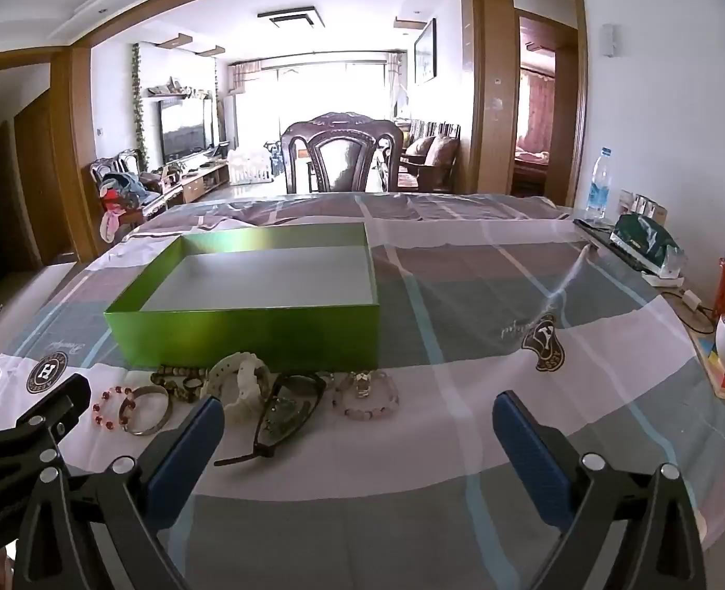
Which one is more in the foreground, the point at column 618, row 419 or the point at column 468, row 48?
the point at column 618, row 419
Which one is more in the foreground, the point at column 291, row 108 or the point at column 185, row 135?
the point at column 185, row 135
Which one is more in the foreground, the point at column 415, row 265 or the point at column 274, row 49?
the point at column 415, row 265
what depth is the point at column 492, row 73 at
1.75 metres
